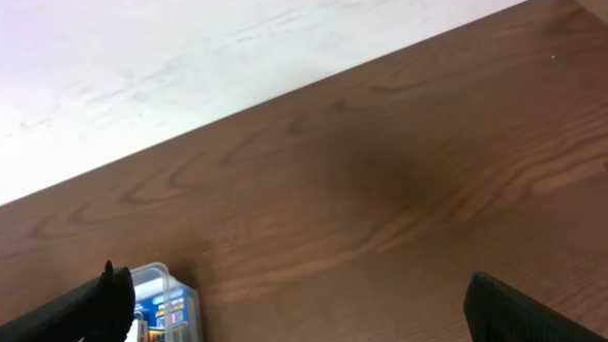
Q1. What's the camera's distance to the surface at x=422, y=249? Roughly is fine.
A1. 447 mm, roughly.

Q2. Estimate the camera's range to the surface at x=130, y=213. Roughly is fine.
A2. Depth: 593 mm.

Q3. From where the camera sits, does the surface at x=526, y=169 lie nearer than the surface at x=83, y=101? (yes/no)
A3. yes

